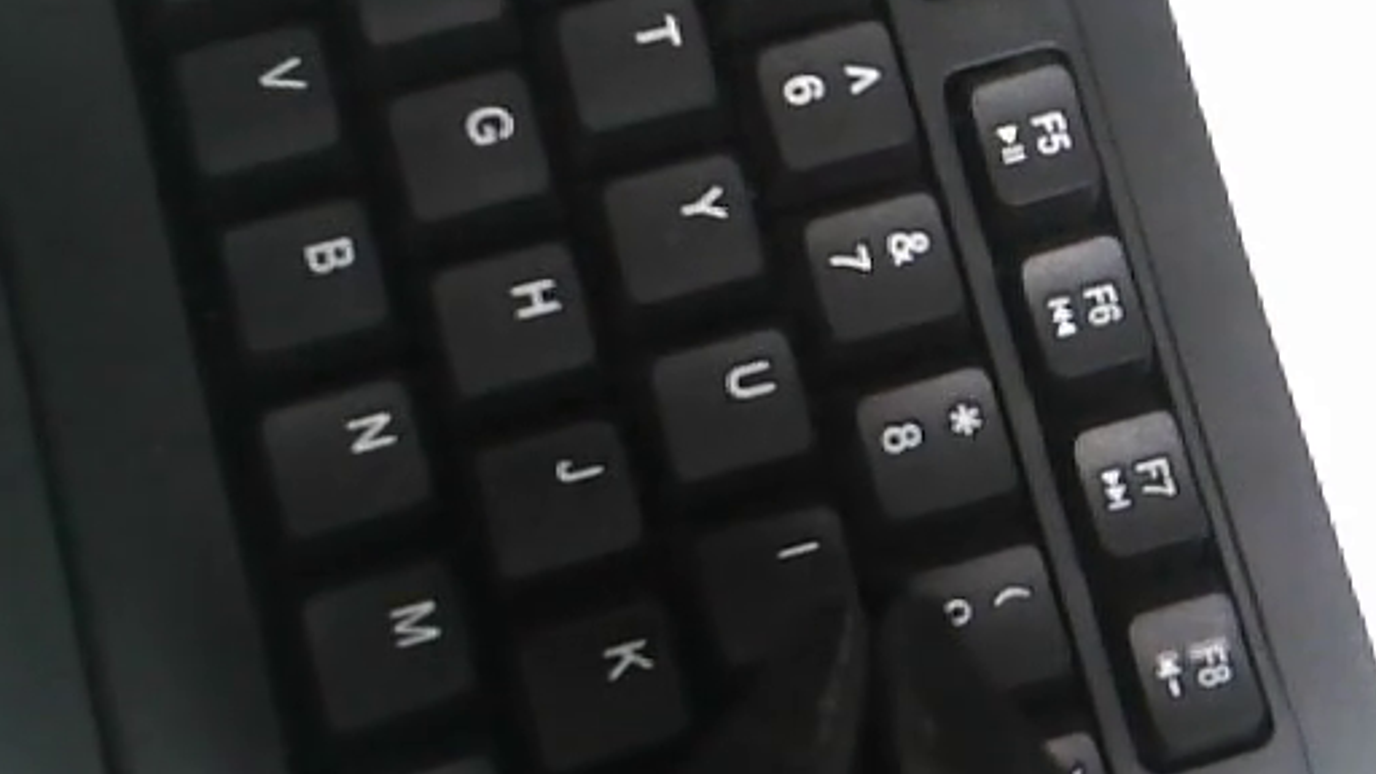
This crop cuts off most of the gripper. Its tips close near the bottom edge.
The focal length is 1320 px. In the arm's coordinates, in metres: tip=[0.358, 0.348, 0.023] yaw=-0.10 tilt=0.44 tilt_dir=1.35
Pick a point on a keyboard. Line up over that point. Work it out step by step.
Keyboard: at (579, 243)
Where the gripper would land: (862, 746)
Error right in the image ≈ -0.030 m
Error up in the image ≈ 0.050 m
Image right, in the arm's axes = (cos(yaw), sin(yaw)) = (cos(-0.10), sin(-0.10)) = (0.995, -0.100)
Image up, in the arm's axes = (-sin(yaw), cos(yaw)) = (0.100, 0.995)
Move = error right · image right + error up · image up = -0.030 · (0.995, -0.100) + 0.050 · (0.100, 0.995) = (-0.025, 0.053) m
Goal = tip + move = (0.358, 0.348) + (-0.025, 0.053) = (0.333, 0.401) m
Length of the move = √((-0.025)² + 0.053²) = 0.059 m
Already lined up (within 0.02 m)? 0.059 ≥ 0.02, so no
